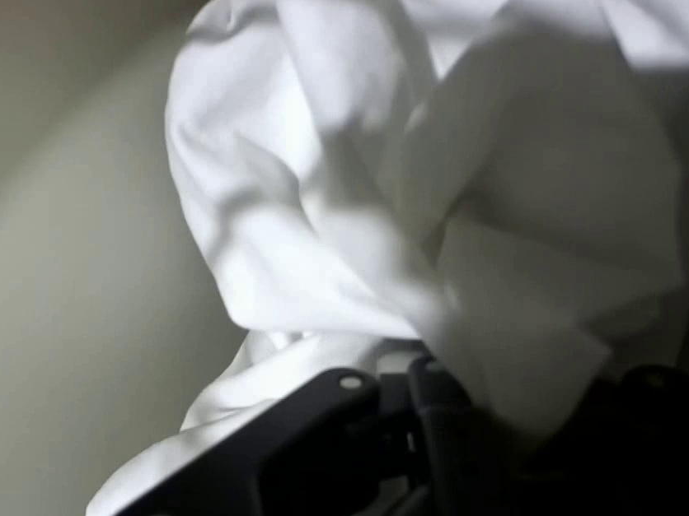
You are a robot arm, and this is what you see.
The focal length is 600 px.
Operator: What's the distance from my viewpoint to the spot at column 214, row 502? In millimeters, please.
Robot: 89
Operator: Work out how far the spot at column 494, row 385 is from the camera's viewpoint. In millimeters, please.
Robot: 116
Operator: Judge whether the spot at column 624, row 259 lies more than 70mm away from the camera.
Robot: Yep
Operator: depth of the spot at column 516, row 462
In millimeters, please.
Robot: 111
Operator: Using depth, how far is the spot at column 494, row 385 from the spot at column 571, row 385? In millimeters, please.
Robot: 15
